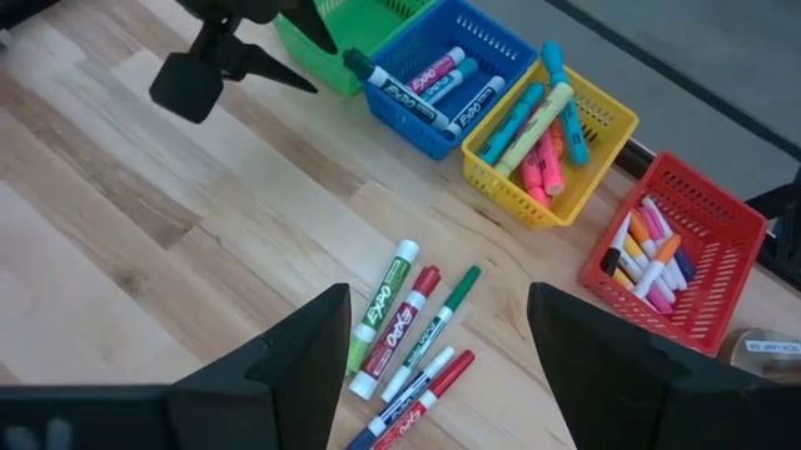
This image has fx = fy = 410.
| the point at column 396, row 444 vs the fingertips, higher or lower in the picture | Lower |
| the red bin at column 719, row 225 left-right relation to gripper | Right |
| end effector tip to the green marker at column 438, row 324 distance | 23.9 centimetres |
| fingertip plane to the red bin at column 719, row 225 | 27.0 centimetres |
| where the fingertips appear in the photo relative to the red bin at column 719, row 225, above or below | Below |
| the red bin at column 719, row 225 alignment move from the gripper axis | 29.5 centimetres to the right, 7.9 centimetres down |
